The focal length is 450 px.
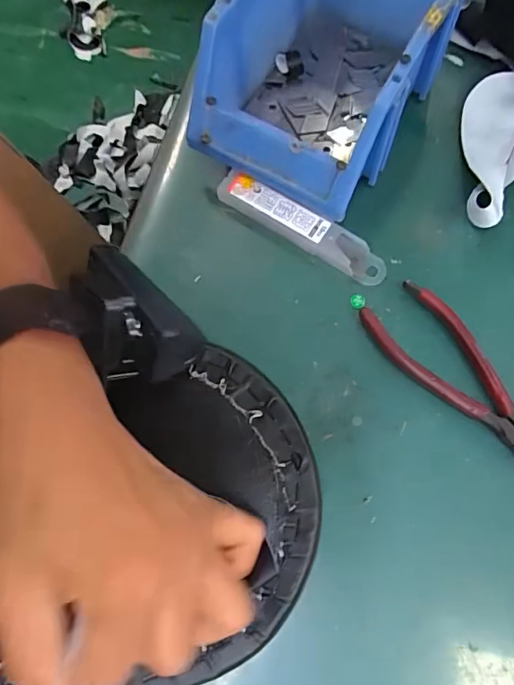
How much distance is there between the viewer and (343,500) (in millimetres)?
260

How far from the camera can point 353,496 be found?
26.1 centimetres

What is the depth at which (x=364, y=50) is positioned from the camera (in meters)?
0.372

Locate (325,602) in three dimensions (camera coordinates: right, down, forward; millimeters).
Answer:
(40, 150, 238)

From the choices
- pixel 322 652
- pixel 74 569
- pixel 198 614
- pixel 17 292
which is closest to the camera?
pixel 74 569

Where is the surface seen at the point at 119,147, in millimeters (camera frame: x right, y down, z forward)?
(-341, -484, 1245)

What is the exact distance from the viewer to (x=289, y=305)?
12.16 inches

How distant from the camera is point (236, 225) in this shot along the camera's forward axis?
0.334m

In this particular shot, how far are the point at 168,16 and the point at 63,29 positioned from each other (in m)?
0.287

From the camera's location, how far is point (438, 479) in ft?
0.860

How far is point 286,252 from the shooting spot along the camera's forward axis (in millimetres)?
321

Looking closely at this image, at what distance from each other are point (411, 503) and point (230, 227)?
0.738 ft

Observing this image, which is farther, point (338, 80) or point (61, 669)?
point (338, 80)

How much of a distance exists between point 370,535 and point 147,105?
4.359 ft

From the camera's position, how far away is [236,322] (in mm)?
307

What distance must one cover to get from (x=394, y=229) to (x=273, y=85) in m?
0.150

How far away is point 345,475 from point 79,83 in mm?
1424

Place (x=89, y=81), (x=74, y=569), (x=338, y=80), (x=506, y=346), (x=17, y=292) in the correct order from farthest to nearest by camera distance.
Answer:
1. (x=89, y=81)
2. (x=338, y=80)
3. (x=506, y=346)
4. (x=17, y=292)
5. (x=74, y=569)

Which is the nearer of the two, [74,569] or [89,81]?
[74,569]

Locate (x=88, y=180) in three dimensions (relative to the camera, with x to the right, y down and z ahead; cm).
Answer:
(-41.7, -39.7, 123.4)

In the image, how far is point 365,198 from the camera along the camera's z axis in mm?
338

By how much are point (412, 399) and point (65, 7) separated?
1.632 metres

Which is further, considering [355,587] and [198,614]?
[355,587]
